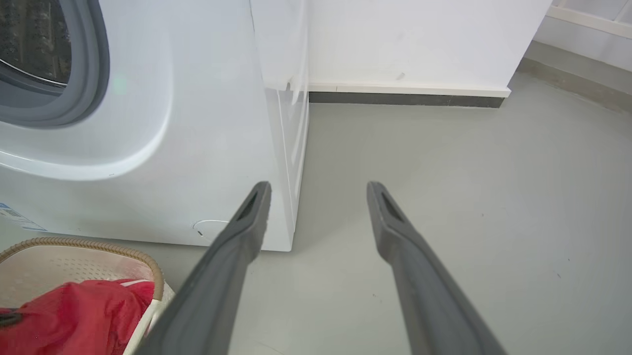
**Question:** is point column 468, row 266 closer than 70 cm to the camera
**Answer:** yes

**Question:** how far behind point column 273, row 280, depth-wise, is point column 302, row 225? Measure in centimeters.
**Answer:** 8.1 cm

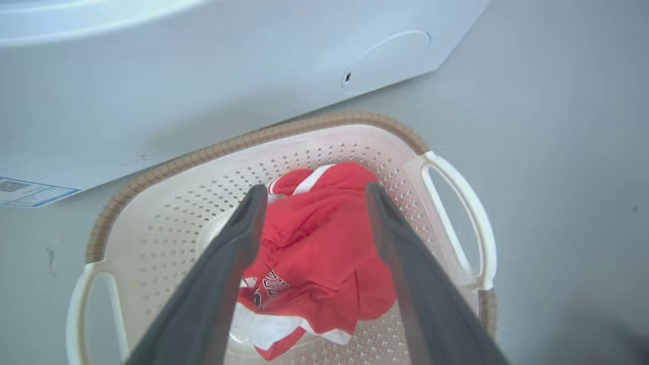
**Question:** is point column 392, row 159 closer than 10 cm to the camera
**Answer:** no

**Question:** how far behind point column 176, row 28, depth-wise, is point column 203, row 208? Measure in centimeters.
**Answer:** 14.2 cm

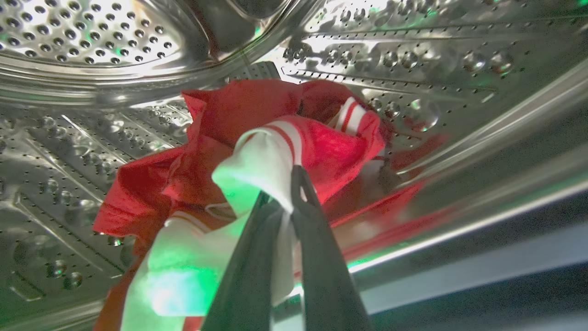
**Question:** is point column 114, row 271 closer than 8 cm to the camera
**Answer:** no

